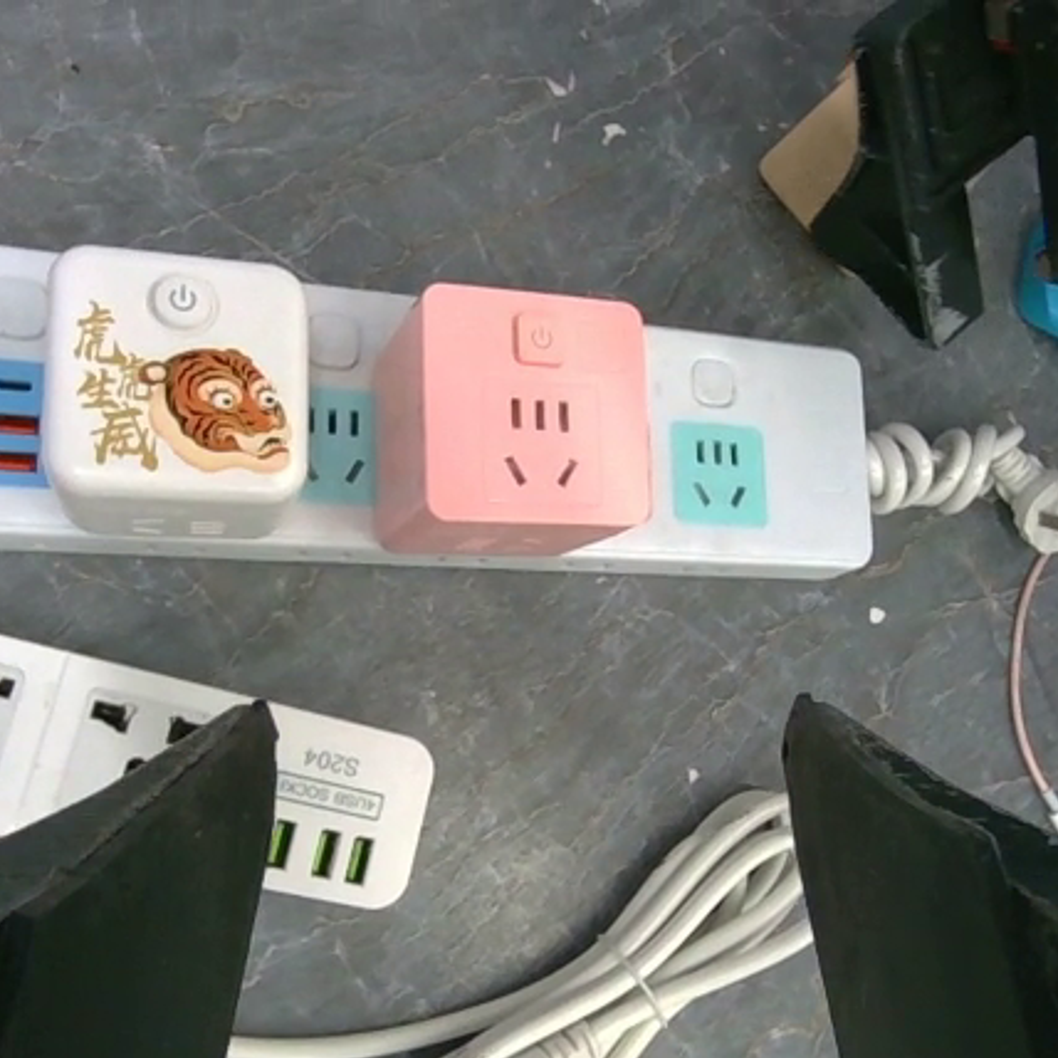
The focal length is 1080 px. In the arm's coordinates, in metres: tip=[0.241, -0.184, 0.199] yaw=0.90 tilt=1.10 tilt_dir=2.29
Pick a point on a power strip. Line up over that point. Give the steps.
Power strip: at (816, 520)
Spot straight below the gripper: (347, 766)
Error right in the picture ≈ 0.155 m
Error up in the picture ≈ 0.083 m
Picture right, in the arm's axes = (cos(yaw), sin(yaw)) = (cos(0.90), sin(0.90)) = (0.622, 0.783)
Picture up, in the arm's axes = (-sin(yaw), cos(yaw)) = (-0.783, 0.622)
Move = error right × picture right + error up × picture up = 0.155 × (0.622, 0.783) + 0.083 × (-0.783, 0.622) = (0.031, 0.173) m
Target = tip + move = (0.241, -0.184) + (0.031, 0.173) = (0.272, -0.011) m
Distance to move = √(0.031² + 0.173²) = 0.176 m
Lined up to begin with (within 0.02 m)? 0.176 ≥ 0.02, so no
